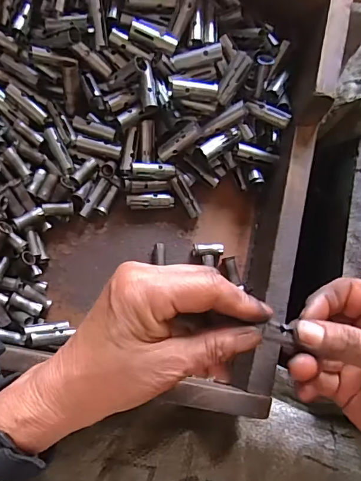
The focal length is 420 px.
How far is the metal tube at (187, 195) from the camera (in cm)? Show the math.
Endpoints: (175, 175), (196, 218)
Real span ≈ 4.0 cm
Span in the image = √((196 − 175)² + (218 − 175)²) = 48 px
Distance from the camera = focal length × real span ÷ span in the image = 420 × 4.0 ÷ 48 = 35.0 cm
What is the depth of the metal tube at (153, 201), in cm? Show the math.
Endpoints: (126, 202), (174, 200)
Real span ≈ 4.0 cm
Span in the image = √((174 − 126)² + (202 − 200)²) = 48 px
Distance from the camera = focal length × real span ÷ span in the image = 420 × 4.0 ÷ 48 = 35.0 cm
